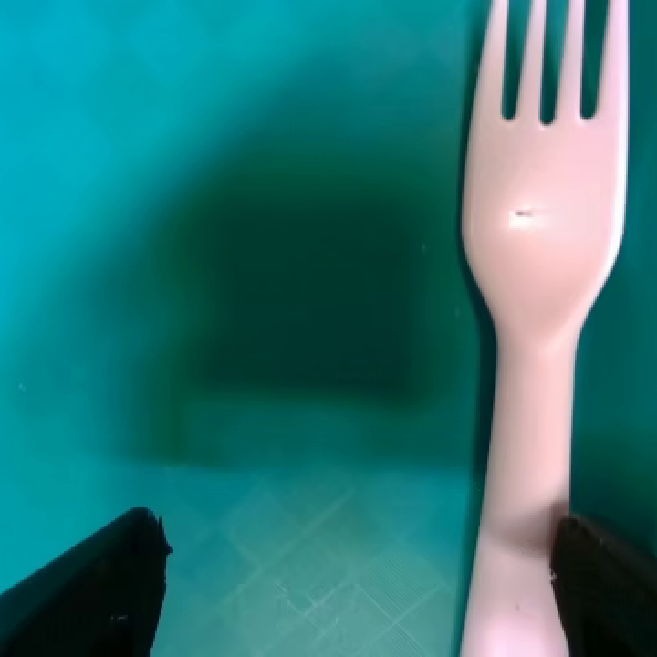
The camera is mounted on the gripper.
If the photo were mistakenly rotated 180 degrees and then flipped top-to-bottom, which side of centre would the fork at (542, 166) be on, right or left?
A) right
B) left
B
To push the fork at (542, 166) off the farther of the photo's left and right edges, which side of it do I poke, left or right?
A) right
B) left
A
